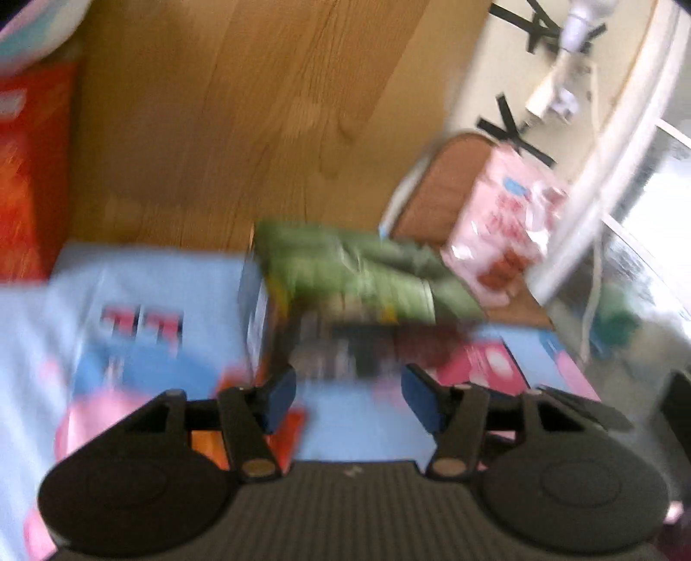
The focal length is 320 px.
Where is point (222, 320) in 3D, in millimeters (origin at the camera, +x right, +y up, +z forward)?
(-115, -21, 263)

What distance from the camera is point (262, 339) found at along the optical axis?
0.204 metres

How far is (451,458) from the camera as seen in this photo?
0.062 meters

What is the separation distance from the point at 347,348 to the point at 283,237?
10.3cm

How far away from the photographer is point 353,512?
1.85 inches

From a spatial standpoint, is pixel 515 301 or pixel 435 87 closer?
pixel 435 87

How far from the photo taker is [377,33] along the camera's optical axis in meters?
0.240

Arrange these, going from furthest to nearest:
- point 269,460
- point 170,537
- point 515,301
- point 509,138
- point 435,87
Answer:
point 515,301
point 509,138
point 435,87
point 269,460
point 170,537

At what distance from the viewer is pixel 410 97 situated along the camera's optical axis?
0.997 ft

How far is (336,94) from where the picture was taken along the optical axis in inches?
11.19

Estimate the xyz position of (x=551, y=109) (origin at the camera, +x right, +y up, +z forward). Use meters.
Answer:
(0.281, 0.267, 0.336)

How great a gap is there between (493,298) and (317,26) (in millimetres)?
441

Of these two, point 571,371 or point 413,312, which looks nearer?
point 413,312

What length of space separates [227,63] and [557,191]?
1.574 ft

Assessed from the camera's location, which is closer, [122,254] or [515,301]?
[122,254]

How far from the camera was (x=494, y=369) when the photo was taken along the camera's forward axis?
0.357 m

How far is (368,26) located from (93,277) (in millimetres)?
358

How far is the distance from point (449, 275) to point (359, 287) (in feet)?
0.421

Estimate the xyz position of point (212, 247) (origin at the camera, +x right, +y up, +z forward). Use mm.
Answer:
(-168, 59, 353)

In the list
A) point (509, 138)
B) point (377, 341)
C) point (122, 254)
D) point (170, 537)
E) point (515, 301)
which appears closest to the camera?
point (170, 537)

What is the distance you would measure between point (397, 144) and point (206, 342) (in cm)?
29.9

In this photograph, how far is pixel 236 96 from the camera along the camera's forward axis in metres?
0.254

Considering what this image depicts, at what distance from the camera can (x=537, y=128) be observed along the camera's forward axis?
0.408m
